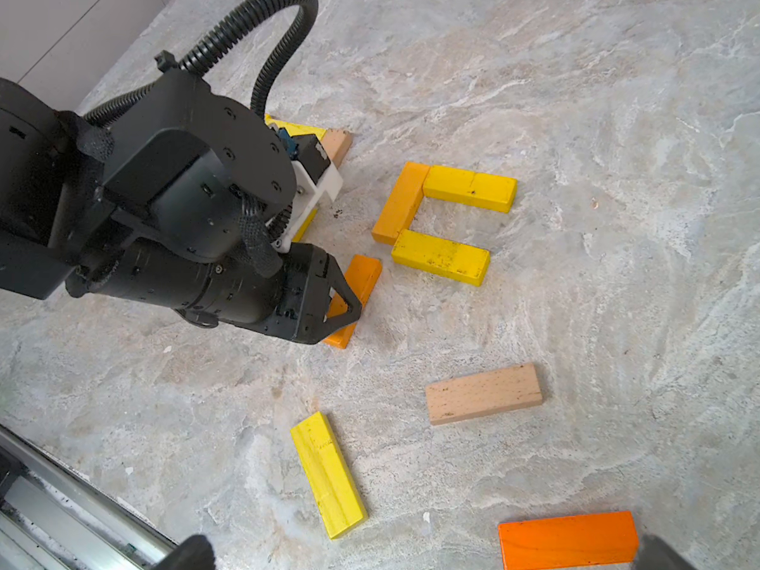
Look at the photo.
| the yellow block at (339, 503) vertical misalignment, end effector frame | down: 17.9 centimetres |
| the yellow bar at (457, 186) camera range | 42.7 centimetres |
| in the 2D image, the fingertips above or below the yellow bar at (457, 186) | below |
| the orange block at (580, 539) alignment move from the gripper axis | right: 10.9 centimetres, down: 16.9 centimetres |
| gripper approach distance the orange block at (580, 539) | 13.1 centimetres |
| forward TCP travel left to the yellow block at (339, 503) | 16.7 centimetres |
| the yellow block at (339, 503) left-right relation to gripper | left |
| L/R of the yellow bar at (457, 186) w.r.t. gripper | right |
